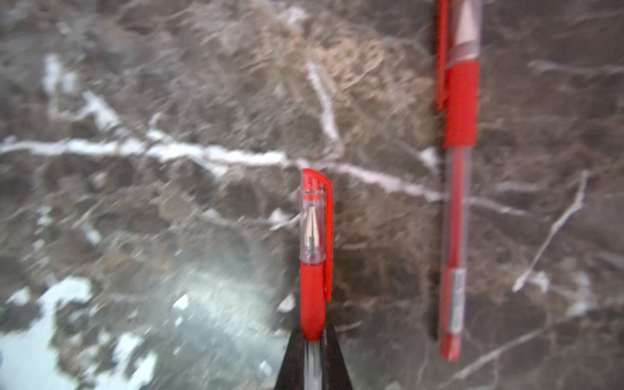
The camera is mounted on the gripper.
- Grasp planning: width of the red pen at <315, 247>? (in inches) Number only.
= 0.6
